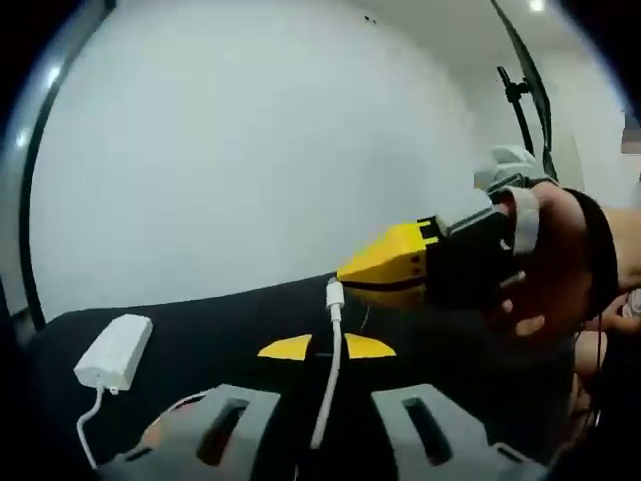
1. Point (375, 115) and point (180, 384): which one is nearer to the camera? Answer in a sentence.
Looking at point (375, 115) and point (180, 384), the camera sits closer to point (180, 384).
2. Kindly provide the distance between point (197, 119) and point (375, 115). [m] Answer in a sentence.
Taking depth into account, point (197, 119) and point (375, 115) are 0.692 metres apart.
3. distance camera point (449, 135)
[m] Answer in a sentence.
The range from the camera to point (449, 135) is 1.088 metres.
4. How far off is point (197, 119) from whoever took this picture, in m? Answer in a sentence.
Point (197, 119) has a depth from the camera of 0.471 metres.
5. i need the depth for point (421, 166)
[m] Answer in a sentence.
Point (421, 166) appears at a camera distance of 0.922 metres.
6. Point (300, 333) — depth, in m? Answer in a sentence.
The image puts point (300, 333) at a depth of 0.310 metres.
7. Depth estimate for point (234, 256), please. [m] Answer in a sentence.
Looking through the camera, point (234, 256) is about 0.555 metres away.
